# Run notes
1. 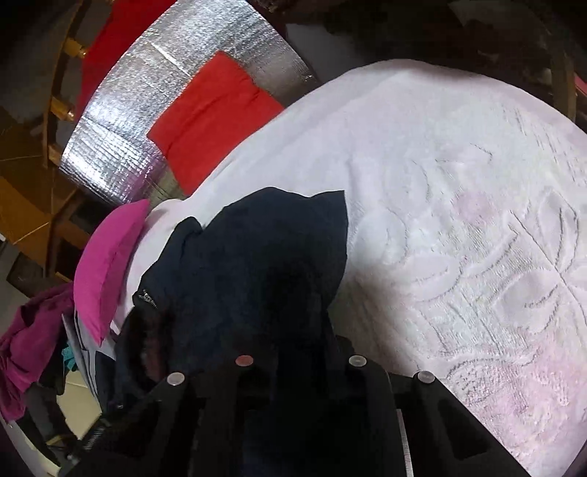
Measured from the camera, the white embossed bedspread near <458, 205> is 143 millimeters away.
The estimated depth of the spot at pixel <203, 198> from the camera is 495 millimeters.
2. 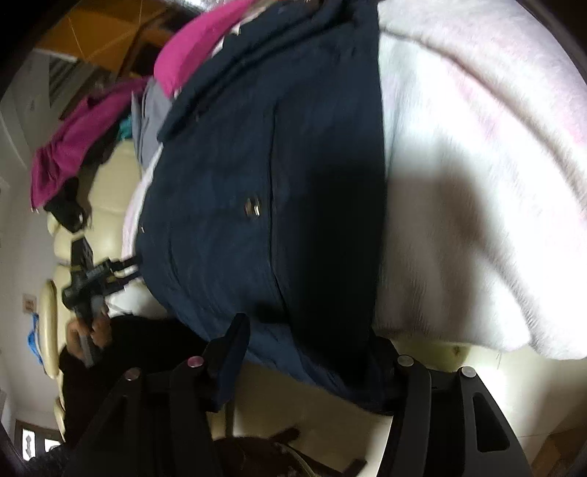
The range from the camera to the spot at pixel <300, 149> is 122 millimeters.
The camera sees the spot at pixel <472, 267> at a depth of 73 millimeters.
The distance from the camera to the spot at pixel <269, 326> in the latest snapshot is 144 millimeters.
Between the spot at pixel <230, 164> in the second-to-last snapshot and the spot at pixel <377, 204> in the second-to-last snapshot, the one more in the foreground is the spot at pixel <377, 204> in the second-to-last snapshot.
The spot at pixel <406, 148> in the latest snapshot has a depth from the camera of 95 millimeters.
